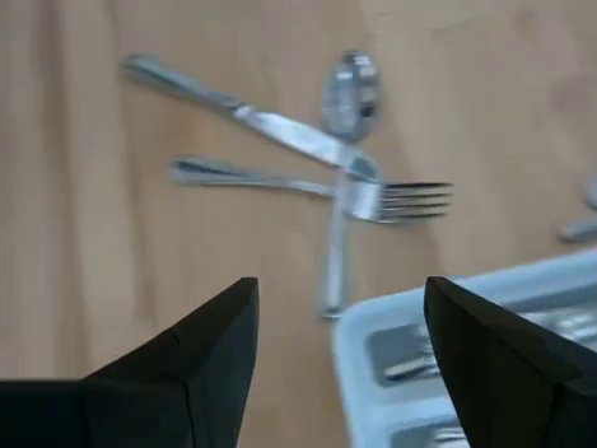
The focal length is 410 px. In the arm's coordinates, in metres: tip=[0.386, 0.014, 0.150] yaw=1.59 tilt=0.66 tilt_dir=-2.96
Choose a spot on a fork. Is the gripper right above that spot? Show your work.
Fork: pixel (385, 204)
Spot straight below the gripper: (351, 317)
Gap right in the picture ≈ 0.023 m
Gap up in the picture ≈ 0.076 m
Picture right, in the arm's axes = (cos(yaw), sin(yaw)) = (cos(1.59), sin(1.59)) = (-0.019, 1.000)
Picture up, in the arm's axes = (-sin(yaw), cos(yaw)) = (-1.000, -0.019)
Move = gap right * picture right + gap up * picture up = 0.023 * (-0.019, 1.000) + 0.076 * (-1.000, -0.019) = (-0.076, 0.022) m
New position = tip + move = (0.386, 0.014) + (-0.076, 0.022) = (0.310, 0.036) m
Length of the move = sqrt((-0.076)^2 + 0.022^2) = 0.079 m
Lined up (within 0.02 m)? 0.079 >= 0.02, so no
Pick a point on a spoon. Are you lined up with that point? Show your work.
Spoon: pixel (350, 87)
Spot straight below the gripper: (351, 317)
Gap right in the picture ≈ 0.004 m
Gap up in the picture ≈ 0.154 m
Picture right, in the arm's axes = (cos(yaw), sin(yaw)) = (cos(1.59), sin(1.59)) = (-0.019, 1.000)
Picture up, in the arm's axes = (-sin(yaw), cos(yaw)) = (-1.000, -0.019)
Move = gap right * picture right + gap up * picture up = 0.004 * (-0.019, 1.000) + 0.154 * (-1.000, -0.019) = (-0.154, 0.001) m
New position = tip + move = (0.386, 0.014) + (-0.154, 0.001) = (0.232, 0.015) m
Length of the move = sqrt((-0.154)^2 + 0.001^2) = 0.154 m
Lined up (within 0.02 m)? 0.154 >= 0.02, so no
